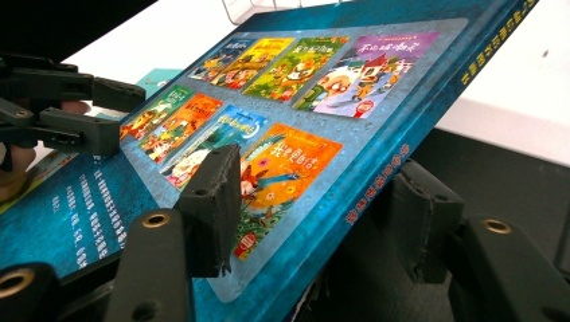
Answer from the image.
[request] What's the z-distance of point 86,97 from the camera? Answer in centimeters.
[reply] approximately 23.0 centimeters
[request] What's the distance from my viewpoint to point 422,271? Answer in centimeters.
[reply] approximately 7.3 centimeters
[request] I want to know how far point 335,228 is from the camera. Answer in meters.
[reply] approximately 0.076 meters
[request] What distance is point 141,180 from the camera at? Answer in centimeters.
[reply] approximately 15.3 centimeters
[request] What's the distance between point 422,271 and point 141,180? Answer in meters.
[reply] approximately 0.136 meters
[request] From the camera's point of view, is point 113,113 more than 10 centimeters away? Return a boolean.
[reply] true
